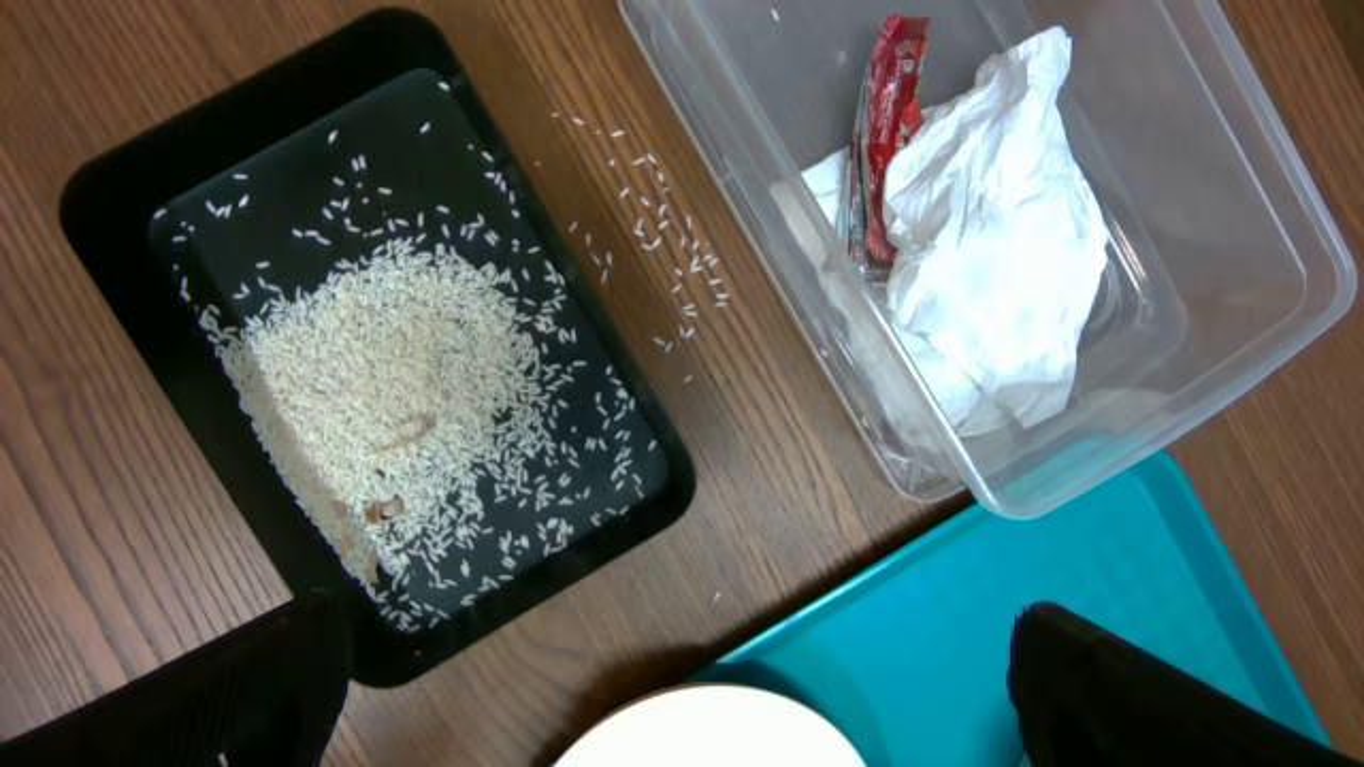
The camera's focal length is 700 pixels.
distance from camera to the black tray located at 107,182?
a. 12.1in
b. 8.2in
a. 12.1in
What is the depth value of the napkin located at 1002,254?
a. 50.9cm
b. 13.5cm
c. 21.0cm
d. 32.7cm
d. 32.7cm
